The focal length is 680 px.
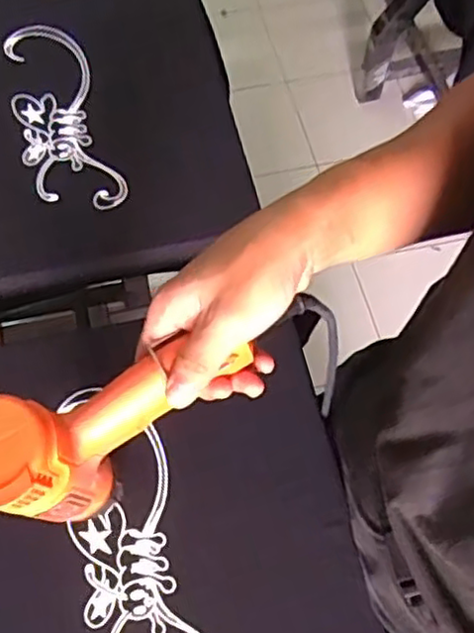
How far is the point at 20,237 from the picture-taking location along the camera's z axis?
0.695 metres

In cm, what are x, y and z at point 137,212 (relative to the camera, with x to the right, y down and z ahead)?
(-10.6, -10.9, 72.2)

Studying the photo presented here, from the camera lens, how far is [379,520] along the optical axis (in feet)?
1.510

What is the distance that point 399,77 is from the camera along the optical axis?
2027mm

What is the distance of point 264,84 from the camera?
6.539 feet

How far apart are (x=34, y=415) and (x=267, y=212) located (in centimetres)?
17.6

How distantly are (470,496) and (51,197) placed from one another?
1.750 feet

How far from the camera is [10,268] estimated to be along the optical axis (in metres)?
0.675

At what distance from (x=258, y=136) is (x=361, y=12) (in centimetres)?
74.5

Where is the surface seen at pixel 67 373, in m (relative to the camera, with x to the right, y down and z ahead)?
(-0.159, 0.054, 0.624)

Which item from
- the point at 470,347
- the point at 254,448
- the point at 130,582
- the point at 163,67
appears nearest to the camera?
the point at 470,347

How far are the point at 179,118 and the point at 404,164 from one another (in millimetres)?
387

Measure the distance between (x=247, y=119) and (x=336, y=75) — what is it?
29.8 centimetres

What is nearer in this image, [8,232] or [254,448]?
[254,448]

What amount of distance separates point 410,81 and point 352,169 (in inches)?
69.75

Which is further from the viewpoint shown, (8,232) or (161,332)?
(8,232)

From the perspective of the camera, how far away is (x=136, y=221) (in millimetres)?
710

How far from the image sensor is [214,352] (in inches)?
14.69

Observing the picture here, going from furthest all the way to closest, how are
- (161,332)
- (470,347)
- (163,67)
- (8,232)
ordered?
(163,67) > (8,232) > (161,332) > (470,347)

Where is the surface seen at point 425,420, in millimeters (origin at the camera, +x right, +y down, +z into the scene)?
(107, 60, 390)

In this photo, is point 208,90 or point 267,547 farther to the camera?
point 208,90

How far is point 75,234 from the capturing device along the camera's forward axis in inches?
27.66

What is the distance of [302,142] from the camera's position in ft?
6.519
